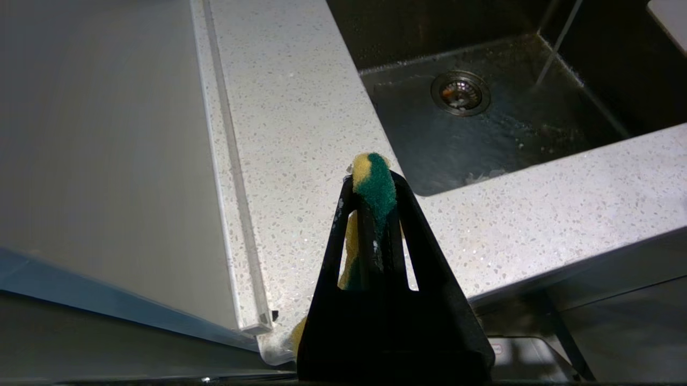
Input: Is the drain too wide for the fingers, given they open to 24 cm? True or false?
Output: False
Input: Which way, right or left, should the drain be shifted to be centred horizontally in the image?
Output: left
